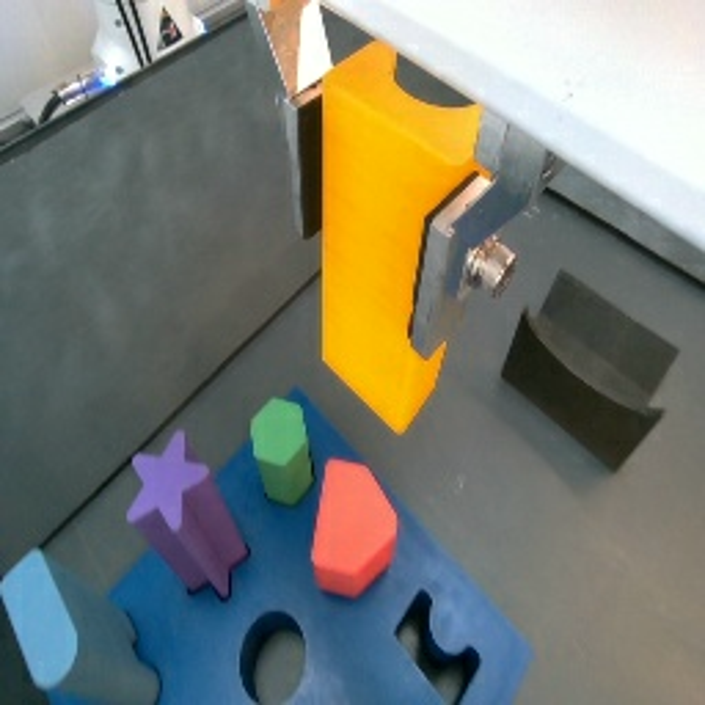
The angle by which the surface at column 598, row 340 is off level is 50 deg.
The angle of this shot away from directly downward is 37 deg.
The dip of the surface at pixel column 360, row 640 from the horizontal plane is 1 deg.
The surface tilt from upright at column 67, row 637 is 87 deg.
